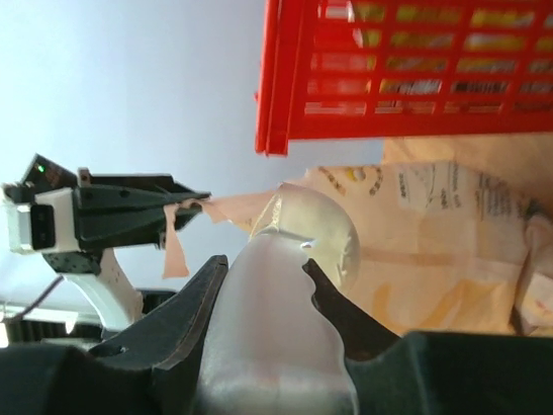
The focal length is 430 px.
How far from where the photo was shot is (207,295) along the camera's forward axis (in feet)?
0.345

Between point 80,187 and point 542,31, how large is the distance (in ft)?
1.261

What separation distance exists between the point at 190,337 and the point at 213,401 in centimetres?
1.4

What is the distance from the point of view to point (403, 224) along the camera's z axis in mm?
304

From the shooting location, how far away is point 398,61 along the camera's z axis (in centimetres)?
29.3

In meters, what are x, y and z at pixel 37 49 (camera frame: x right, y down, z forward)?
(-0.468, -0.310, 0.829)

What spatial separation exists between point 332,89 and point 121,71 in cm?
68.6

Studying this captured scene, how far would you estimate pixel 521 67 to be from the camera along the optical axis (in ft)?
0.999

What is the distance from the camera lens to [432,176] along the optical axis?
321mm

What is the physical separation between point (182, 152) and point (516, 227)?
2.403ft

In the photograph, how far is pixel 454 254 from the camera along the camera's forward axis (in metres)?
0.303

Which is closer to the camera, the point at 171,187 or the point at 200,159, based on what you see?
the point at 171,187

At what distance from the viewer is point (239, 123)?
0.908 meters

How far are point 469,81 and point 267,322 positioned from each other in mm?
278

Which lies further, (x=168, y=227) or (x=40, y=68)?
(x=40, y=68)

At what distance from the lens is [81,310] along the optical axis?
1.086 m

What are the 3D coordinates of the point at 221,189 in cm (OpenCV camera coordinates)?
(-12.2, -3.9, 96.5)

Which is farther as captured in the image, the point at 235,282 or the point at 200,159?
the point at 200,159

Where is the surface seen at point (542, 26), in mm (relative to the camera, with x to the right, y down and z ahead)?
(176, -119, 293)

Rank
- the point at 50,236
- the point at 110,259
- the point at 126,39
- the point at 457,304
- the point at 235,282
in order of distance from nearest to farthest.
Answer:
the point at 235,282
the point at 457,304
the point at 50,236
the point at 110,259
the point at 126,39

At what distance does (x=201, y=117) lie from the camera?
900 millimetres

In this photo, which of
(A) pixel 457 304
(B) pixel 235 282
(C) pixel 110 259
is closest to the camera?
(B) pixel 235 282
